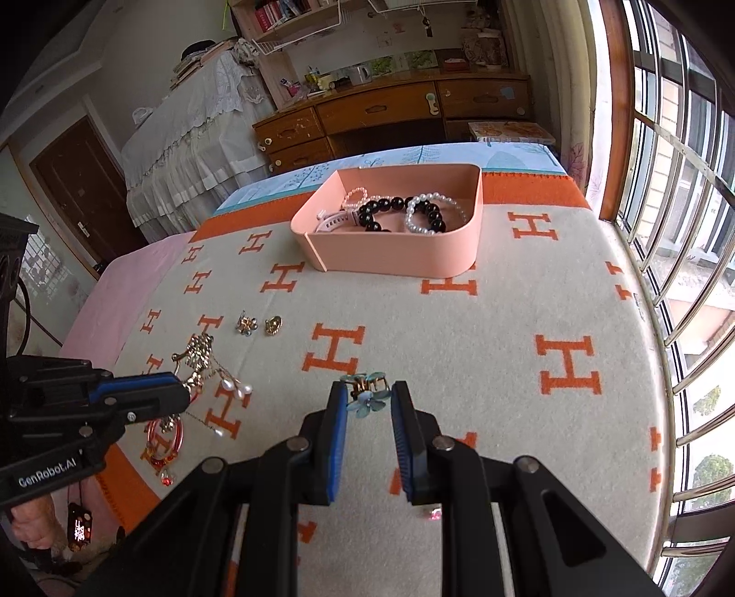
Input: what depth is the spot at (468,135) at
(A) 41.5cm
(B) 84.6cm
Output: B
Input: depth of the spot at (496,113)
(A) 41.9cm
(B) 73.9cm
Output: B
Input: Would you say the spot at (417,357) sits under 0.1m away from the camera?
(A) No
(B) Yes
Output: A
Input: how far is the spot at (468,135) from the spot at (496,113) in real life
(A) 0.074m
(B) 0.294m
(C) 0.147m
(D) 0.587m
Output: C
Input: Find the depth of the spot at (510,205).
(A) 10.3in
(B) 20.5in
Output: A
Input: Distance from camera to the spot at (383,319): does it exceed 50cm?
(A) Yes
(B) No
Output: B
